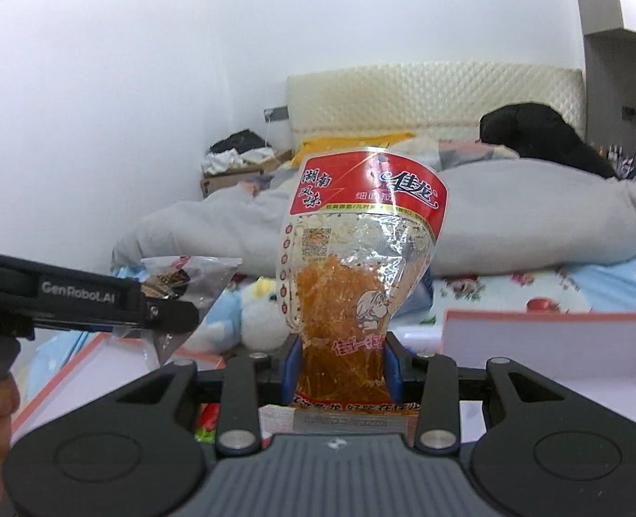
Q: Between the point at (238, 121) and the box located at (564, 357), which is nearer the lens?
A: The box located at (564, 357)
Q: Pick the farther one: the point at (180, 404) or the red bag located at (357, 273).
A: The red bag located at (357, 273)
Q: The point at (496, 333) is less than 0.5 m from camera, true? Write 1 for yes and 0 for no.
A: 1
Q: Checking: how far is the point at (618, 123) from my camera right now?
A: 132.5 cm
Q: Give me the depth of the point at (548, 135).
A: 92.3 cm
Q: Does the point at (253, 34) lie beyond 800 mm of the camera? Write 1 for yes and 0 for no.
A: 1
